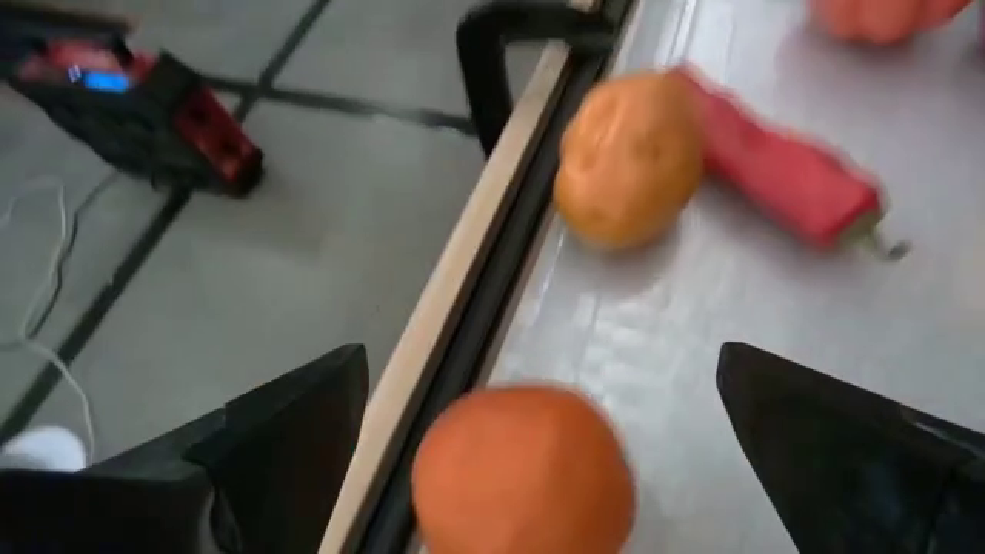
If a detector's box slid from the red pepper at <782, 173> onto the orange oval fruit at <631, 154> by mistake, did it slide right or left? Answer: left
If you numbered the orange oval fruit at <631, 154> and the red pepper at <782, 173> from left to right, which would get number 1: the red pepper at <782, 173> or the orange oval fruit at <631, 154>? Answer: the orange oval fruit
